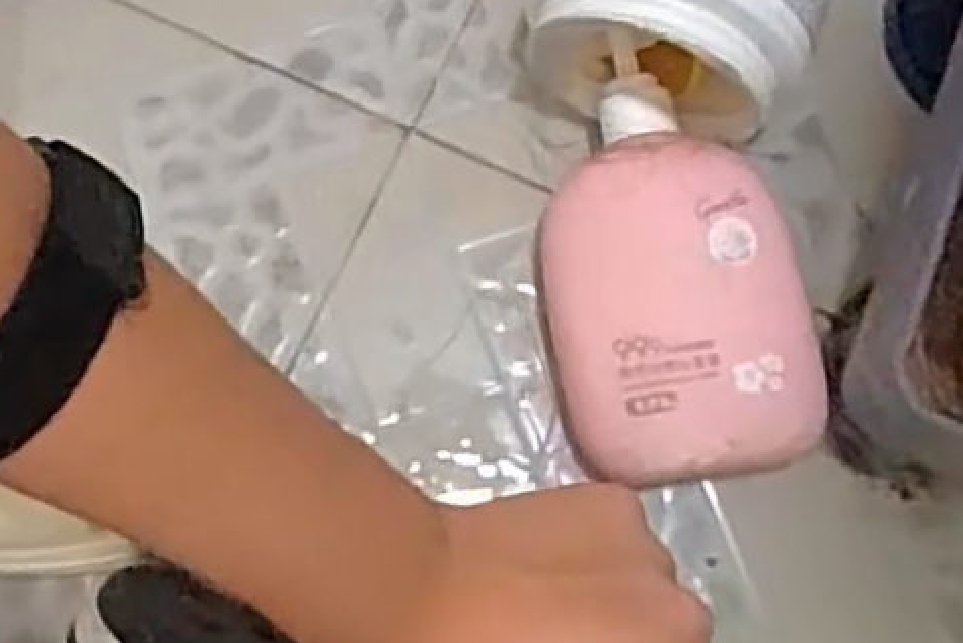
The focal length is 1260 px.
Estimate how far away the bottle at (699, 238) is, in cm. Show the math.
Edge pixels: (622, 41), (710, 480)
Real size ≈ 16.0 cm
Size in pixels = √((710 - 622)² + (480 - 41)²) = 448 px
Depth = focal length · real size / size in pixels = 1260 · 16.0 / 448 = 45.0 cm
